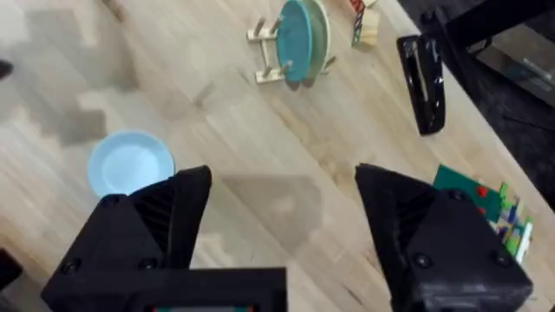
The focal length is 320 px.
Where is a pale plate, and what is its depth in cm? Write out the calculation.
Pixel: (130, 163)
Opposite edges: (88, 177), (165, 145)
Size in the image = √((165 - 88)² + (177 - 145)²) = 83 px
True size ≈ 11.2 cm
Depth = focal length × true size / size in the image = 320 × 11.2 / 83 = 43.2 cm
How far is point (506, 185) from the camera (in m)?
0.619
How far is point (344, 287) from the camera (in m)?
0.533
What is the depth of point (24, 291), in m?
0.424
